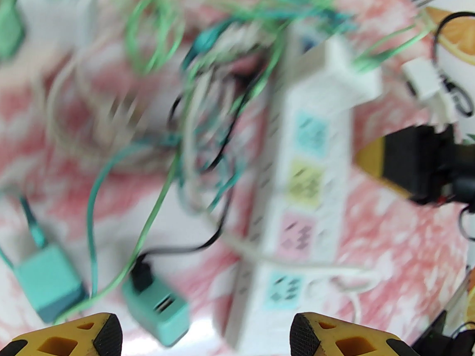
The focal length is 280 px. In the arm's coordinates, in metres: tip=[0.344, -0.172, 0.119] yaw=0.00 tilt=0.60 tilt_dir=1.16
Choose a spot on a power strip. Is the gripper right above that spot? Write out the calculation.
Power strip: at (305, 158)
Where the gripper would land: (156, 274)
Offset right in the image ~ 0.116 m
Offset up in the image ~ 0.079 m
Image right, in the arm's axes = (cos(yaw), sin(yaw)) = (cos(0.00), sin(0.00)) = (1.000, 0.000)
Image up, in the arm's axes = (-sin(yaw), cos(yaw)) = (0.000, 1.000)
Move = offset right * image right + offset up * image up = 0.116 * (1.000, 0.000) + 0.079 * (0.000, 1.000) = (0.116, 0.079) m
New position = tip + move = (0.344, -0.172) + (0.116, 0.079) = (0.460, -0.093) m
Distance to move = sqrt(0.116**2 + 0.079**2) = 0.140 m
Lined up (within 0.02 m)? 0.140 >= 0.02, so no
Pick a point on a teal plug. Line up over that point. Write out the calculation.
Teal plug: at (159, 309)
Where the gripper would land: (156, 274)
Offset right in the image ~ -0.001 m
Offset up in the image ~ -0.018 m
Image right, in the arm's axes = (cos(yaw), sin(yaw)) = (cos(0.00), sin(0.00)) = (1.000, 0.000)
Image up, in the arm's axes = (-sin(yaw), cos(yaw)) = (0.000, 1.000)
Move = offset right * image right + offset up * image up = -0.001 * (1.000, 0.000) + (-0.018) * (0.000, 1.000) = (-0.001, -0.018) m
New position = tip + move = (0.344, -0.172) + (-0.001, -0.018) = (0.343, -0.190) m
Distance to move = sqrt((-0.001)**2 + (-0.018)**2) = 0.018 m
Already lined up (within 0.02 m)? 0.018 < 0.02, so yes
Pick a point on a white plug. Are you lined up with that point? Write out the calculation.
White plug: at (65, 18)
Where the gripper would land: (156, 274)
Offset right in the image ~ -0.065 m
Offset up in the image ~ 0.146 m
Image right, in the arm's axes = (cos(yaw), sin(yaw)) = (cos(0.00), sin(0.00)) = (1.000, 0.000)
Image up, in the arm's axes = (-sin(yaw), cos(yaw)) = (0.000, 1.000)
Move = offset right * image right + offset up * image up = -0.065 * (1.000, 0.000) + 0.146 * (0.000, 1.000) = (-0.065, 0.146) m
New position = tip + move = (0.344, -0.172) + (-0.065, 0.146) = (0.279, -0.026) m
Distance to move = sqrt((-0.065)**2 + 0.146**2) = 0.160 m
Lined up (within 0.02 m)? 0.160 >= 0.02, so no
